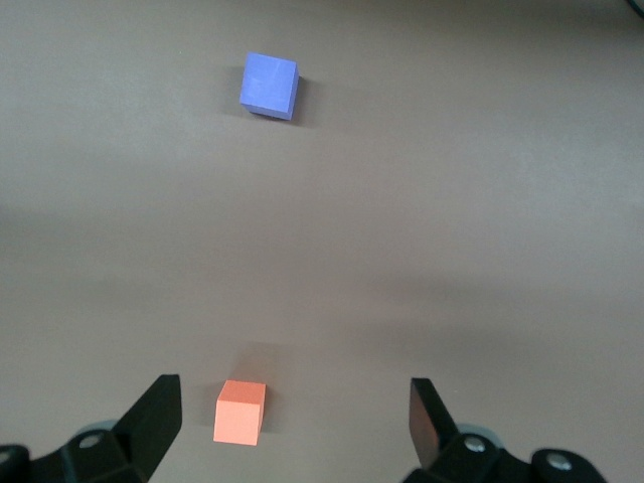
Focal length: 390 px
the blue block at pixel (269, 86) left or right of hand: left
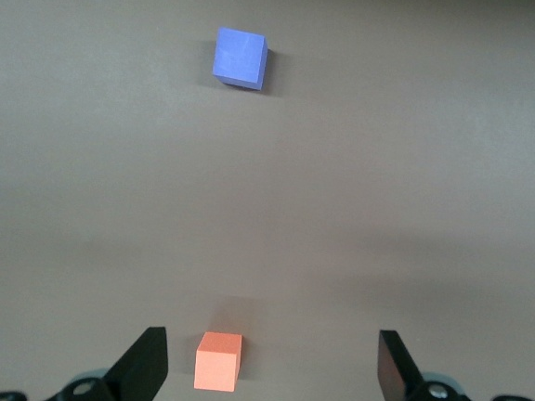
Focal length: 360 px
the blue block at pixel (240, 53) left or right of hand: left
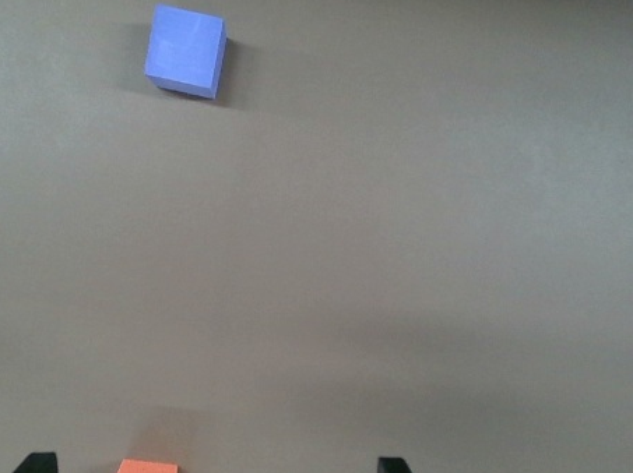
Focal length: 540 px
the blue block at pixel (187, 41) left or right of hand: left
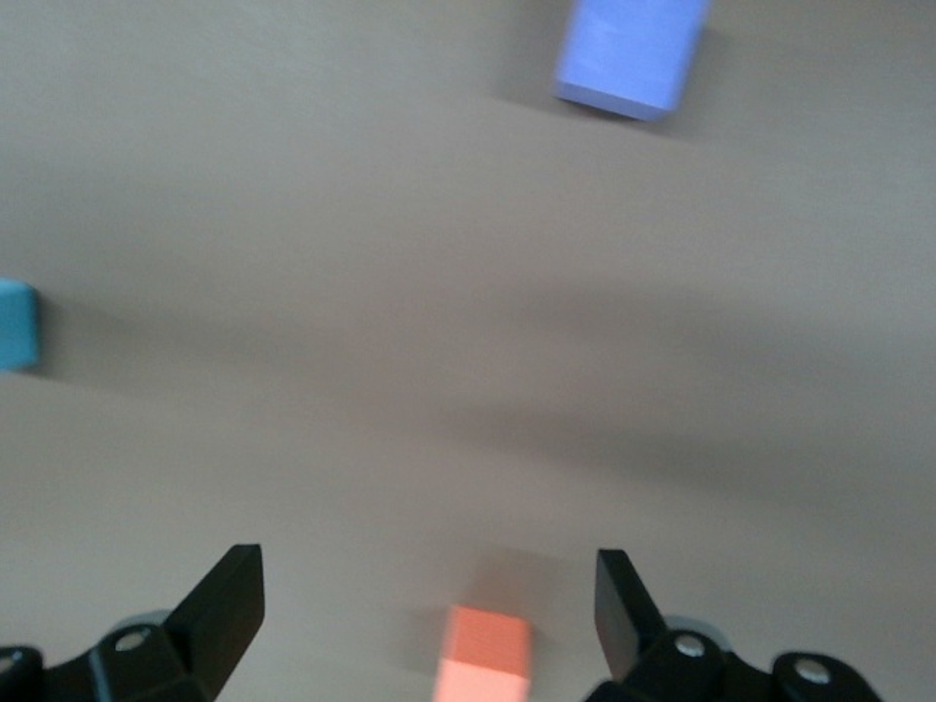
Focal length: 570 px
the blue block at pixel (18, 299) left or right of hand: left
